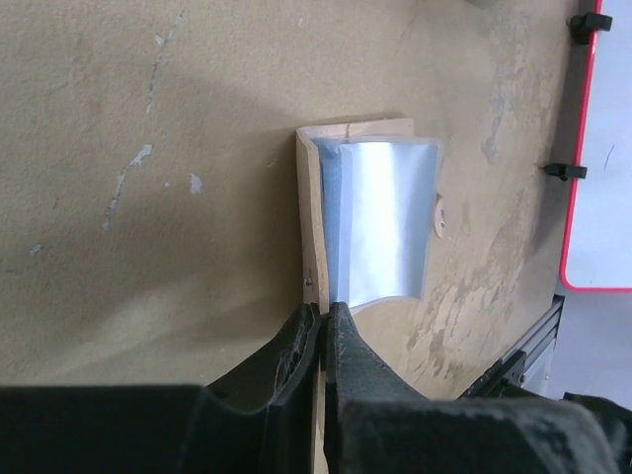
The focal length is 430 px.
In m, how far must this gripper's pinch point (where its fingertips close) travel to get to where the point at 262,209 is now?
0.06

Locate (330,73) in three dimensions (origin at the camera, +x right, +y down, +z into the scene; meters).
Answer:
(0.007, -0.075, 0.194)

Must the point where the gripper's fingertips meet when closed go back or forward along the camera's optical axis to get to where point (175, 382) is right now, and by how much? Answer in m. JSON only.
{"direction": "forward", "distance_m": 0.021}

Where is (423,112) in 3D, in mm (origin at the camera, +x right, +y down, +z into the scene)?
(66, -77, 258)

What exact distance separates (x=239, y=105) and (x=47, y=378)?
0.365ft

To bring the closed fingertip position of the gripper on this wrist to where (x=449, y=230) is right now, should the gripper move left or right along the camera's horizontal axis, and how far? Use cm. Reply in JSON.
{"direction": "right", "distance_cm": 10.0}

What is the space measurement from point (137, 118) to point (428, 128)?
183mm

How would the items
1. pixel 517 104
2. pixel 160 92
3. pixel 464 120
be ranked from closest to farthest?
pixel 160 92 < pixel 464 120 < pixel 517 104

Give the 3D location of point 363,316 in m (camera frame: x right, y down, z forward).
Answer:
(0.030, 0.048, 0.257)

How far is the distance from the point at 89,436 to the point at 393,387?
0.185 feet

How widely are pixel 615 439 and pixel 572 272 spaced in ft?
0.58

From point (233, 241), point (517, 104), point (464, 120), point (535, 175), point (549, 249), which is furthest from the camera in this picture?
point (549, 249)

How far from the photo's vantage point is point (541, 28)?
1.232 feet

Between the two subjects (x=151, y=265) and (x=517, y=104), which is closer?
(x=151, y=265)

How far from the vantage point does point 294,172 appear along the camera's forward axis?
0.627 feet

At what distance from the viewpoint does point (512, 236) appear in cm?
43.3

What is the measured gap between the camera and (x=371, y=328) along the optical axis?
267mm

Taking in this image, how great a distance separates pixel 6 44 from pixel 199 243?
0.08m

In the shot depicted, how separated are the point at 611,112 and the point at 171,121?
482mm

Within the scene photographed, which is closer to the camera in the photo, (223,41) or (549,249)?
(223,41)

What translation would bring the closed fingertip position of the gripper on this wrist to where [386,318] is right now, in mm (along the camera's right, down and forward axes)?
(44, 27, 130)

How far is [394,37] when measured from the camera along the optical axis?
0.22 metres

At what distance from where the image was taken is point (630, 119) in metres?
0.44

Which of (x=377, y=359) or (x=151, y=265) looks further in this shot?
(x=151, y=265)

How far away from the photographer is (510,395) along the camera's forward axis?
473mm

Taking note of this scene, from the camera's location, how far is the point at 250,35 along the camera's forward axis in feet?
0.53

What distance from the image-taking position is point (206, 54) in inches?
5.90
